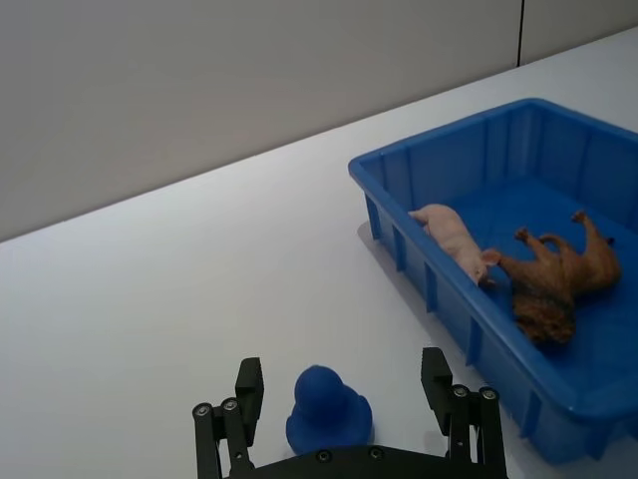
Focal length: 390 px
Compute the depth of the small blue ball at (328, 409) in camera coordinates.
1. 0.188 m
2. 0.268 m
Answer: 1. 0.188 m
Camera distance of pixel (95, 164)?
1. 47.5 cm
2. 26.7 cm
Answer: 1. 47.5 cm
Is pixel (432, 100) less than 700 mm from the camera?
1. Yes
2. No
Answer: 1. Yes
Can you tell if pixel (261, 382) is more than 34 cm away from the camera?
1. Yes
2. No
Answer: 2. No
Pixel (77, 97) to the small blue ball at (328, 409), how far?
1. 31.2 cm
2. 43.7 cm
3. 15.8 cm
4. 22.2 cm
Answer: 2. 43.7 cm
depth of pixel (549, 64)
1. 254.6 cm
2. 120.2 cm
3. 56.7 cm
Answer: 3. 56.7 cm
